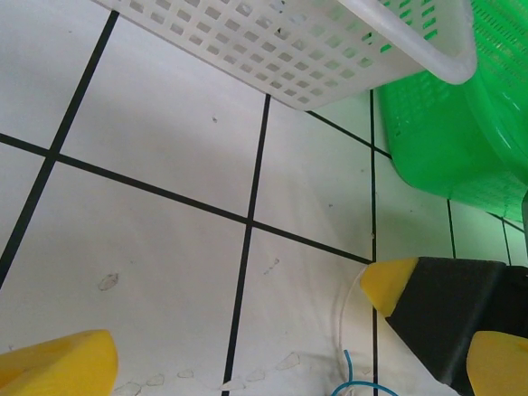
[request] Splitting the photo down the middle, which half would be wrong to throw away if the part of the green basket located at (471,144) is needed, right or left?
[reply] right
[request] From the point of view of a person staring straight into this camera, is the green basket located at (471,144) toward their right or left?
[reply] left
